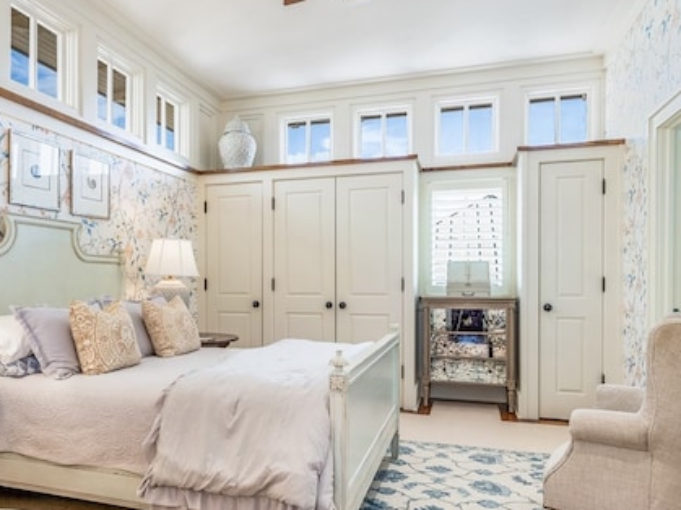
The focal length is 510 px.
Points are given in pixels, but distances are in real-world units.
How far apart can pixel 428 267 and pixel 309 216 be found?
51.8 inches

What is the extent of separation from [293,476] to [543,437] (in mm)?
2792

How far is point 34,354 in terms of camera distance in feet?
7.48

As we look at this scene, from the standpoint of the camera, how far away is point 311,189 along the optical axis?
4836mm

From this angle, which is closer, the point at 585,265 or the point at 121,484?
the point at 121,484

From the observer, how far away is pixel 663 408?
177 cm

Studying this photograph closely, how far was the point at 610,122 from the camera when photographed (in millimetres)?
4707

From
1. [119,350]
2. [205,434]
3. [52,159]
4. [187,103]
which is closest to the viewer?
[205,434]

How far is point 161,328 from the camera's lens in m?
2.94

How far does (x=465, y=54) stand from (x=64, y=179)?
3.50 meters

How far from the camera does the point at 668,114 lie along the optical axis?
3305 mm

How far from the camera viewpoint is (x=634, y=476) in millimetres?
1816

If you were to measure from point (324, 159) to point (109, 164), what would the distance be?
92.3 inches

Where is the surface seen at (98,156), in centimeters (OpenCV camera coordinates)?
(-177, -72, 359)

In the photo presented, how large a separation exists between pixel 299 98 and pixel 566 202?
2733 millimetres

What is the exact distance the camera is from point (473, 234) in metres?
5.15

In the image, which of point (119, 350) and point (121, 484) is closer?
point (121, 484)

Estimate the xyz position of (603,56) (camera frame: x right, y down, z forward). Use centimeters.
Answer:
(224, -171, 487)

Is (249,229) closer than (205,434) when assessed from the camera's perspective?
No

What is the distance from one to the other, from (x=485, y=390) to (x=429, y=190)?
6.53ft

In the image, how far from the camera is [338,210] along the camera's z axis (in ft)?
15.7

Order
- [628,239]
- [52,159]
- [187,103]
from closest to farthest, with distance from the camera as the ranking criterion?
[52,159], [628,239], [187,103]

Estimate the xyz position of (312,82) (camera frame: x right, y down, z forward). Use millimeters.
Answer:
(-301, -1716, 5214)
